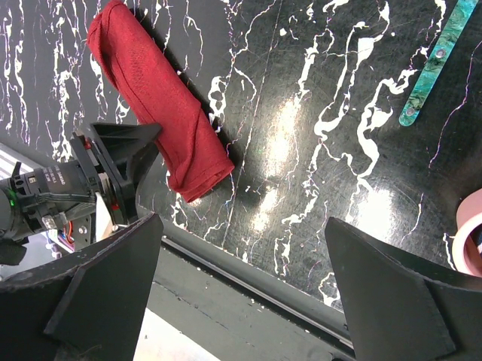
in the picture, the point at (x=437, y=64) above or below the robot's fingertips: above
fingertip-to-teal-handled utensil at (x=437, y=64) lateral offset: right 15.1 centimetres
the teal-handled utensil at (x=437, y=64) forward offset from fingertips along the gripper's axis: 13.2 centimetres
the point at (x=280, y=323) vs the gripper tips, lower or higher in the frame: lower
